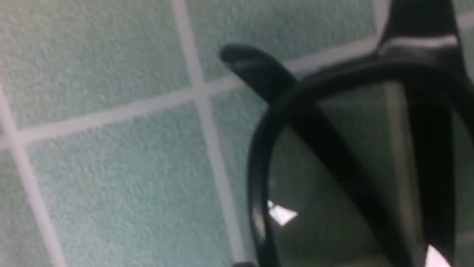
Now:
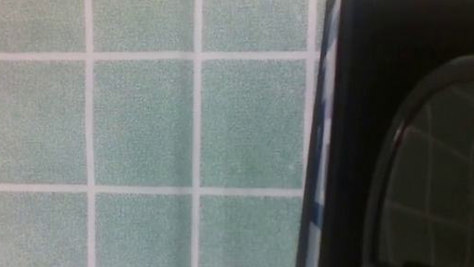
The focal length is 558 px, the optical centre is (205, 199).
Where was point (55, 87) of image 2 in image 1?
out of view
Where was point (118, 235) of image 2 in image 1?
out of view
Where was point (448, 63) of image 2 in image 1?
moved
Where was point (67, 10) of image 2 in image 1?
out of view
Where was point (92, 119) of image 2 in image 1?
out of view
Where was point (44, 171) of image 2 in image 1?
out of view
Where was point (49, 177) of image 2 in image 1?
out of view
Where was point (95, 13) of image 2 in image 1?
out of view
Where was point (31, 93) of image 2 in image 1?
out of view
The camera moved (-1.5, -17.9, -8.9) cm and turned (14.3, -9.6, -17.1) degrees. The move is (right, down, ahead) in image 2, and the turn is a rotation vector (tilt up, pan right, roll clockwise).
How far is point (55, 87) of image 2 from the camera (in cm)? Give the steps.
Same point in image 1: out of view, so can't triangulate
Depth by eye ~ 20.5 cm
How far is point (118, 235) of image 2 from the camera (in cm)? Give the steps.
Same point in image 1: out of view, so can't triangulate
Depth by eye ~ 20.4 cm
